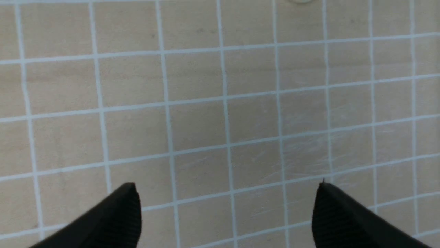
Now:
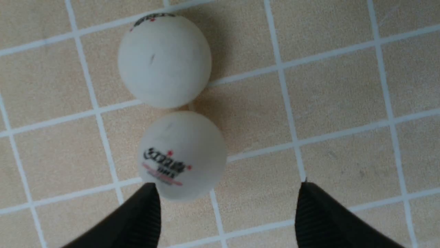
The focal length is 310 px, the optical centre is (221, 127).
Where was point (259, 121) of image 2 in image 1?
out of view
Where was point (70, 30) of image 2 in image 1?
out of view
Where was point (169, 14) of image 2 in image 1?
out of view
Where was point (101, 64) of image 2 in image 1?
out of view
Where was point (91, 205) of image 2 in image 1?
[194, 10]
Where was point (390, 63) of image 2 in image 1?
out of view
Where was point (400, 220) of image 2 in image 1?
[364, 53]
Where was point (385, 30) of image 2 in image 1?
out of view
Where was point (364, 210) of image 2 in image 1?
[348, 43]
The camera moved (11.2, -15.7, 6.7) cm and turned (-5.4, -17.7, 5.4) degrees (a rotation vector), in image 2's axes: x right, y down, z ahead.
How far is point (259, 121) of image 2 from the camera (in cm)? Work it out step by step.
In image 1: out of view, so can't triangulate
Estimated depth: about 15.8 cm
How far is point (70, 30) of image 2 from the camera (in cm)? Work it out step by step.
In image 1: out of view, so can't triangulate
Estimated depth: about 15.6 cm
